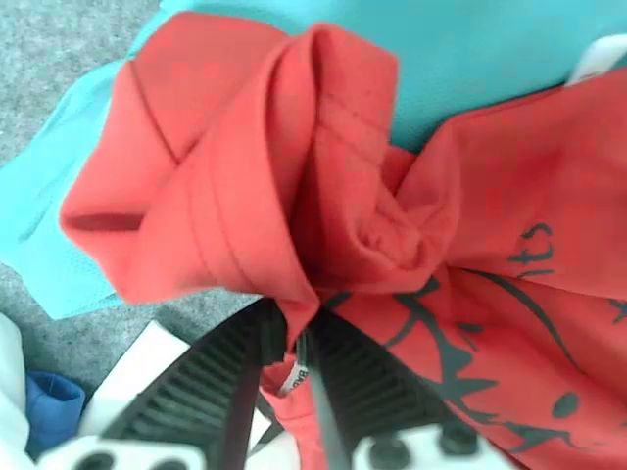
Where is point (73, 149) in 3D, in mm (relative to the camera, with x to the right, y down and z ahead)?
(-86, -31, 160)

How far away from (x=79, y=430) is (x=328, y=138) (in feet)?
0.51

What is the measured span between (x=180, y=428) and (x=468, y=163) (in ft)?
0.42

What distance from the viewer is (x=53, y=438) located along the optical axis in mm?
165

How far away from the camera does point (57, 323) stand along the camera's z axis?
0.19m

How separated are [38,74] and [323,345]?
5.90 inches

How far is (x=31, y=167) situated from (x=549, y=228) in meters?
0.19

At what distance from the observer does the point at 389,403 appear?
0.289ft

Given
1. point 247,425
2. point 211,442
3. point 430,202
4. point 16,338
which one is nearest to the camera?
point 211,442

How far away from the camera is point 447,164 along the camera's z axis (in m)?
0.15

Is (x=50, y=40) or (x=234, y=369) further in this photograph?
(x=50, y=40)

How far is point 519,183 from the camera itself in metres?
0.17

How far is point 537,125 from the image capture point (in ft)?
0.53

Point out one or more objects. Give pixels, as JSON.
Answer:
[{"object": "red shirt", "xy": [293, 186]}]

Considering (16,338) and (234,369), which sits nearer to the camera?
(234,369)

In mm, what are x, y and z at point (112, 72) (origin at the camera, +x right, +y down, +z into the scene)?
(-72, -59, 161)

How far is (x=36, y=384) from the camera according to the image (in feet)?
0.58

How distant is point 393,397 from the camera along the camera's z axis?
9.0 centimetres
